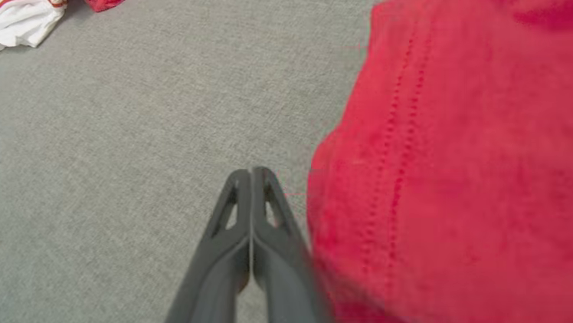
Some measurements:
- depth of the spot at pixel <420, 129>: 4 inches
- distance from camera to the spot at pixel <211, 108>: 8 inches
- d(the spot at pixel <541, 51>, the spot at pixel <249, 14>): 7 inches
- distance from the spot at pixel <495, 18> to the spot at pixel <495, 182>: 2 inches
- straight-line distance the spot at pixel <211, 108> to the spot at pixel <420, 129>: 5 inches
- the spot at pixel <495, 18> camera depth: 4 inches
- the spot at pixel <249, 14> compared to the spot at pixel <541, 51>, nearer: the spot at pixel <541, 51>
- the spot at pixel <163, 159> range from camera: 8 inches
